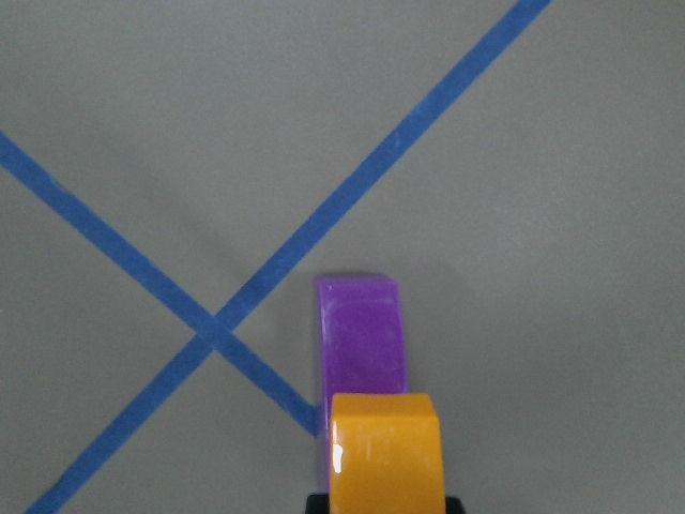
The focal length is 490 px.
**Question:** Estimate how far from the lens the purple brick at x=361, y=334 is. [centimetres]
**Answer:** Roughly 18.1 centimeters

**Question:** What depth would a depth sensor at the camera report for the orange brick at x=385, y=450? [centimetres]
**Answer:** Roughly 13.6 centimeters

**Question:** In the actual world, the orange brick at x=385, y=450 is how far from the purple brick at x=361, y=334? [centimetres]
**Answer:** Roughly 5.2 centimeters

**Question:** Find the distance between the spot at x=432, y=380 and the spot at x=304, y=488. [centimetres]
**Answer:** Roughly 7.3 centimeters

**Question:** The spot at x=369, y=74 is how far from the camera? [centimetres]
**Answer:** Roughly 19.6 centimeters

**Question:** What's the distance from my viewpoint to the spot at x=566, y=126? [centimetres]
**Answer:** Roughly 20.3 centimeters

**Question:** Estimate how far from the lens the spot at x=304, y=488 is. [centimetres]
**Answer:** Roughly 21.6 centimeters

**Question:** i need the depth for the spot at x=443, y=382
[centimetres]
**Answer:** Roughly 21.3 centimeters

